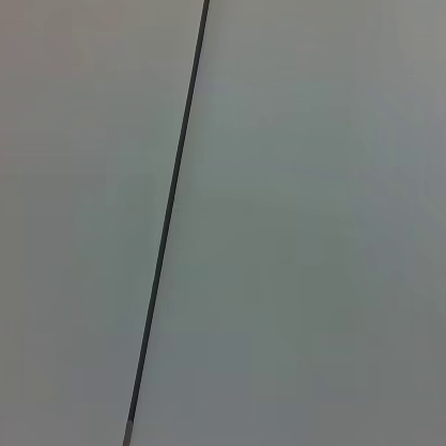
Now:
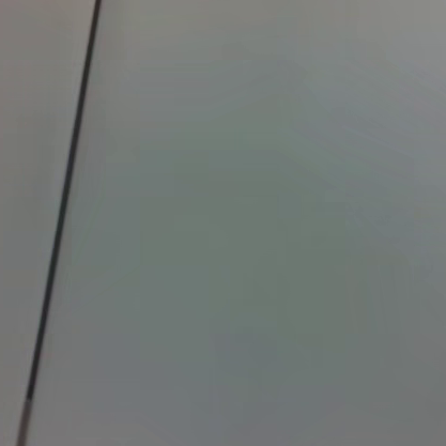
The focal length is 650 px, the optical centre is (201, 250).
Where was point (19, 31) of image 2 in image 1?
[132, 115]
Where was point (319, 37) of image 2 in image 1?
[382, 111]
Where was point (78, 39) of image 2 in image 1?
[178, 118]
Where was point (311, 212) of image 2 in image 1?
[377, 261]
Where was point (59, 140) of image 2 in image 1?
[162, 202]
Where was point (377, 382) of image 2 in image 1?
[436, 412]
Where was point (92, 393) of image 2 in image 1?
[188, 414]
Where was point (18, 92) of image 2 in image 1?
[131, 165]
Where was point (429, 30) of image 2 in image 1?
out of view
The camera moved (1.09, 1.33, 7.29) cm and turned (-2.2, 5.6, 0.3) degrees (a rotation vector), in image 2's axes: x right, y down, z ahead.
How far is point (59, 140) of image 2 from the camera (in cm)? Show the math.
In image 1: (162, 202)
Lens distortion: small
Corrected for the turn = (162, 202) rotated by (2.2, -5.6, -0.3) degrees = (97, 177)
Disparity in x = 97 - 59 = 38 px
Pixels from centre = 97 - 201 = -104 px
Depth = (focal length * move right - pixels from centre * move ahead) / disparity = (650 * 1.09 - (-104) * 7.29) / 38 = (708.5 - (-758.16)) / 38 = 1466.66 / 38 = 38.6 cm
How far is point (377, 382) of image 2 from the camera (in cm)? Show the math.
In image 1: (436, 412)
Lens distortion: small
Corrected for the turn = (436, 412) rotated by (2.2, -5.6, -0.3) degrees = (365, 380)
Disparity in x = 365 - 377 = -12 px
Pixels from centre = 365 - 201 = 164 px
Depth = (focal length * move right - pixels from centre * move ahead) / disparity = (650 * 1.09 - 164 * 7.29) / (-12) = (708.5 - 1195.56) / (-12) = -487.06 / (-12) = 40.6 cm
